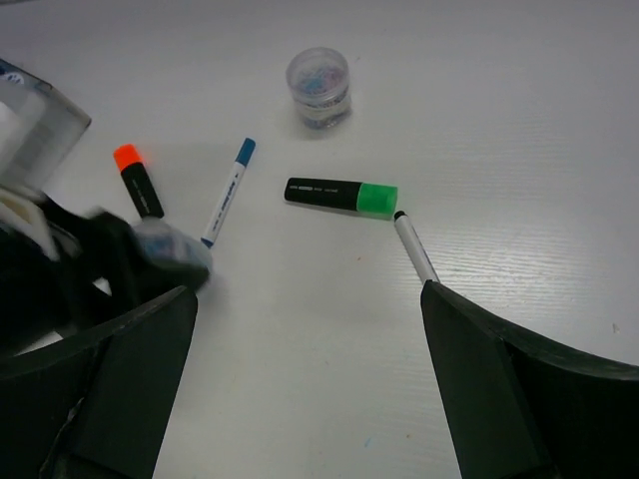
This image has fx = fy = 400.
Where along the depth axis is point 418,253, counting from the camera? Answer in centimeters. Number only.
32.8
What is the depth value of point 567,178? Answer in centimeters. Number only.
32.6
When you look at this photo, can you tell me which of the two, point 129,331 or point 607,79, is positioned farther away from the camera that took it?
point 607,79
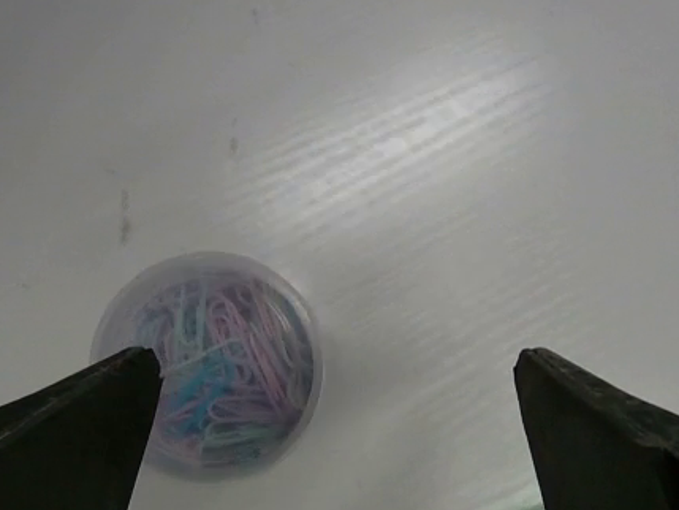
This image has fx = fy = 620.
Where along the depth axis is point 288,186, counting from the camera? Answer in centimeters. Number only.
20.4
What is the depth value of point 550,412? Answer in centimeters. Number only.
12.3
